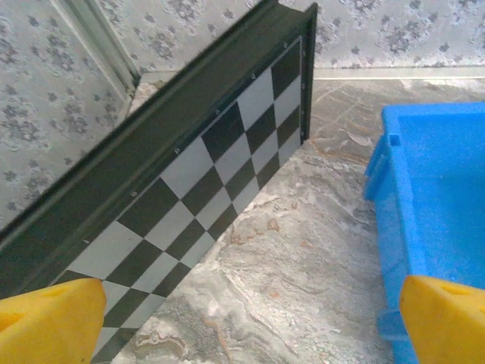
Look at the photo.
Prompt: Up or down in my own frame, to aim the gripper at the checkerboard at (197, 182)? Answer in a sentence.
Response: In the tool frame, the vertical direction toward the checkerboard at (197, 182) is down.

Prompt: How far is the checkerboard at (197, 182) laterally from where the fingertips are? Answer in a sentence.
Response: The sideways correction needed to align the end effector with the checkerboard at (197, 182) is 1.7 inches left.

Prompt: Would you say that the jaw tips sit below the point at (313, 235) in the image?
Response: Yes.

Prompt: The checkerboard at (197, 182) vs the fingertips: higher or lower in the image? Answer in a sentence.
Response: The checkerboard at (197, 182) is higher in the image.

